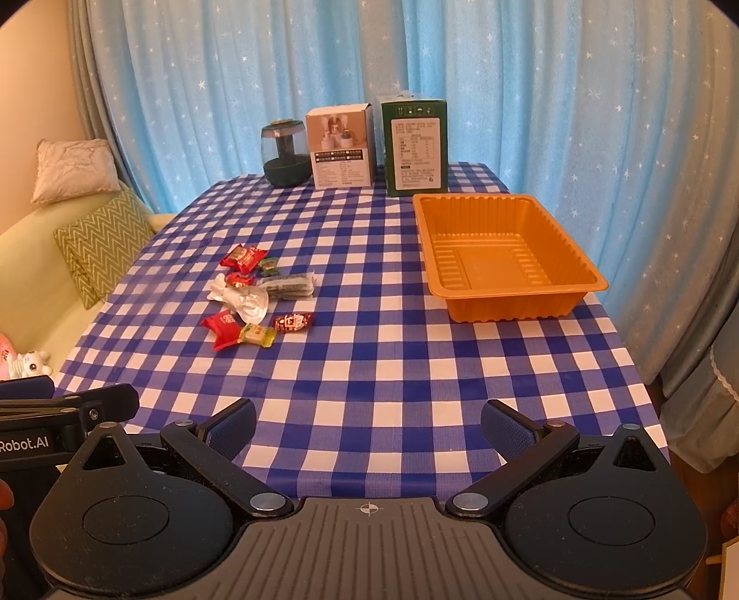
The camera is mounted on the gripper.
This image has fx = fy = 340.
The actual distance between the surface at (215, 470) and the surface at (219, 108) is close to 131.1 centimetres.
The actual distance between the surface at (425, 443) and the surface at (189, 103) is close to 133.8 centimetres.
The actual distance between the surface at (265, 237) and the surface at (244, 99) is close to 72.9 centimetres.
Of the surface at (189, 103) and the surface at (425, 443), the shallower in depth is the surface at (425, 443).
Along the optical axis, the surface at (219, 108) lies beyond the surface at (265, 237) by 38.8 centimetres.
